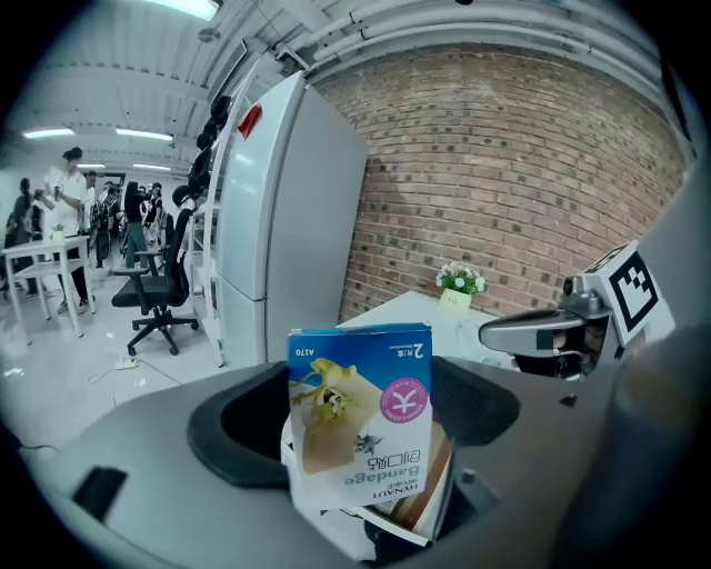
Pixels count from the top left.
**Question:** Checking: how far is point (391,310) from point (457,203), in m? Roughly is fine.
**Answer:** 0.60

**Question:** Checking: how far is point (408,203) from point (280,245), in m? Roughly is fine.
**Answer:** 0.64

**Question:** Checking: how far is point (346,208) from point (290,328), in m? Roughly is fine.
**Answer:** 0.63

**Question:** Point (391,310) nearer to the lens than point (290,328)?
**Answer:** yes

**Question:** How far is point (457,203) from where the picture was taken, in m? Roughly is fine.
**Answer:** 0.67

